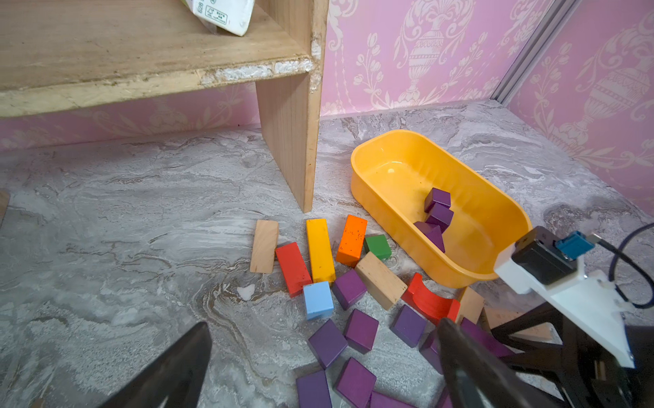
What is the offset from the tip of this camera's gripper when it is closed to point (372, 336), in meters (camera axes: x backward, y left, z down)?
(-0.146, -0.050, 0.084)

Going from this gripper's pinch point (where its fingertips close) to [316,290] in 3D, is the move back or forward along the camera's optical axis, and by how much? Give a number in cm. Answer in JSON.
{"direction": "forward", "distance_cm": 16.7}

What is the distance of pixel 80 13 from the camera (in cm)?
20.2

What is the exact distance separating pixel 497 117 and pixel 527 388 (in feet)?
2.343

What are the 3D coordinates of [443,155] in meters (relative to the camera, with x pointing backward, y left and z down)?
(-0.381, -0.197, -0.069)

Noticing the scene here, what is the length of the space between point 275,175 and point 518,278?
1.123ft

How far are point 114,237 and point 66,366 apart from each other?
13.7 cm

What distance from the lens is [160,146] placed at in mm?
420

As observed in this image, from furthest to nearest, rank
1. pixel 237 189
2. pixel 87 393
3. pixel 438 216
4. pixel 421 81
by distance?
pixel 421 81, pixel 237 189, pixel 438 216, pixel 87 393

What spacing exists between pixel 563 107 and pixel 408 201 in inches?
21.13

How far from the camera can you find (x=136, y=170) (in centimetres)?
38.1

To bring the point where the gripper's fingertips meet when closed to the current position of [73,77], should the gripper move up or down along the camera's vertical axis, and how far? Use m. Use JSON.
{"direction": "up", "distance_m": 0.122}

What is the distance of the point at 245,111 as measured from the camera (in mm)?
487

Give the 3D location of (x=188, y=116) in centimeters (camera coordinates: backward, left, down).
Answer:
(-45.9, 27.2, -15.7)

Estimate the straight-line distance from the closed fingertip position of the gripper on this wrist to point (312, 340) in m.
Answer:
0.162

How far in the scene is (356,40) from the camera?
1.492 feet

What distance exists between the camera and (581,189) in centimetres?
45.8

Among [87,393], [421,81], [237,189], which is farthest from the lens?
[421,81]

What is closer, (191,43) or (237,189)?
(191,43)

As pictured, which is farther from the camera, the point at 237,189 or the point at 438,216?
the point at 237,189

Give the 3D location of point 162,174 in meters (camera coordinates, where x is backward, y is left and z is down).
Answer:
(-0.381, 0.269, -0.040)

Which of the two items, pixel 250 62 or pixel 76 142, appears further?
pixel 76 142

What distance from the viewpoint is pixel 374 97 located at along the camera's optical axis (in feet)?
1.854

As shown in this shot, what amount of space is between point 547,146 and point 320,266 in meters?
0.615

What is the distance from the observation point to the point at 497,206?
1.117 feet

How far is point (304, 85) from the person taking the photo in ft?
0.726

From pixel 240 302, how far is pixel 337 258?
0.130 meters
